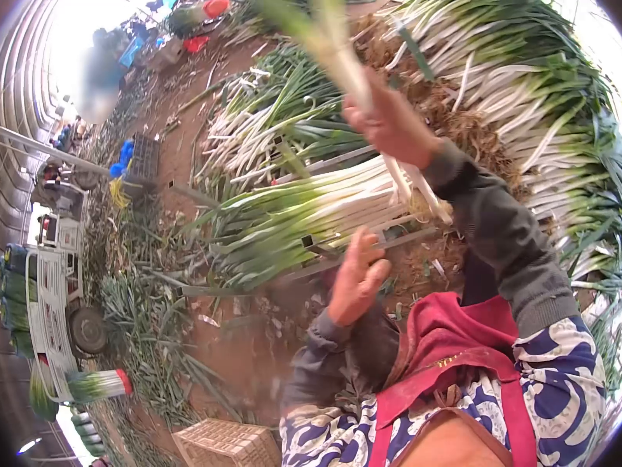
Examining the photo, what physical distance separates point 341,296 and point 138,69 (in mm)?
3921

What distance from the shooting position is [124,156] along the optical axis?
1219mm

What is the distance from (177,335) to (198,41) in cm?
260.9

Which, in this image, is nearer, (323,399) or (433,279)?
(323,399)

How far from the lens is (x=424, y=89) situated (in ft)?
2.26

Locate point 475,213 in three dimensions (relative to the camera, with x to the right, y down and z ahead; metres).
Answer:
(0.181, -0.021, 0.216)

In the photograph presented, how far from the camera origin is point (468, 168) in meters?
0.20

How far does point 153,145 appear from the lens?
143.5 centimetres

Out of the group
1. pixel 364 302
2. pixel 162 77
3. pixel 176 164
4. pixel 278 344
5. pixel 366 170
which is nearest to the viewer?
pixel 364 302

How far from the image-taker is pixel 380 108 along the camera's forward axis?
0.710 ft

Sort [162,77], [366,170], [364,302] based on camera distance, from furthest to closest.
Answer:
[162,77] → [366,170] → [364,302]

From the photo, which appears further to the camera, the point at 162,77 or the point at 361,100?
the point at 162,77

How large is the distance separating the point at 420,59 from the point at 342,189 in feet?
1.93

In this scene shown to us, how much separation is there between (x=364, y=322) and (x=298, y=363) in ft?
0.48

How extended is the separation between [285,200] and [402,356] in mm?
556

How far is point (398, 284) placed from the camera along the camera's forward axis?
0.79 m

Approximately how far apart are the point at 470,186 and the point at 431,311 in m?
0.42

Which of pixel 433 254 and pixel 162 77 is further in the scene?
pixel 162 77

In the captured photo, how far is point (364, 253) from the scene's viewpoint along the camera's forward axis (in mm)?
375

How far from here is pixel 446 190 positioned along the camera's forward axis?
232 mm

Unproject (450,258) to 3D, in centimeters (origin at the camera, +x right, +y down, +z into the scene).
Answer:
(49.2, 9.0, 74.1)

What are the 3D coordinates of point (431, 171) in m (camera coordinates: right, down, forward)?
(0.129, -0.066, 0.228)

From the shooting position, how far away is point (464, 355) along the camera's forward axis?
0.22 m
